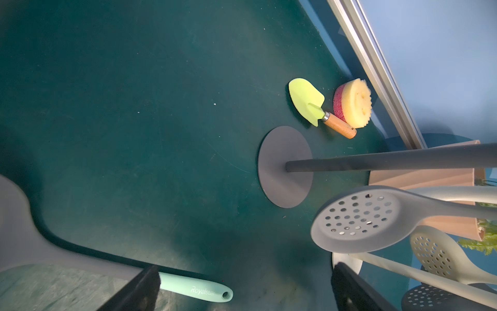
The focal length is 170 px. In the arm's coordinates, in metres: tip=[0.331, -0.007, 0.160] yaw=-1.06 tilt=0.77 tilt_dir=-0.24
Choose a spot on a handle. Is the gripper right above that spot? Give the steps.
Handle: pixel (330, 120)
Spot straight below the gripper: (180, 218)
Error right in the image ≈ 0.283 m
Error up in the image ≈ 0.159 m
Image right, in the arm's axes = (cos(yaw), sin(yaw)) = (cos(-1.06), sin(-1.06)) = (0.489, -0.872)
Image up, in the arm's axes = (-sin(yaw), cos(yaw)) = (0.872, 0.489)
Move = error right × image right + error up × image up = 0.283 × (0.489, -0.872) + 0.159 × (0.872, 0.489) = (0.277, -0.169) m
Target = tip + move = (0.331, -0.007) + (0.277, -0.169) = (0.608, -0.176) m
Distance to move = √(0.277² + (-0.169)²) = 0.324 m
Lined up (within 0.02 m)? 0.324 ≥ 0.02, so no
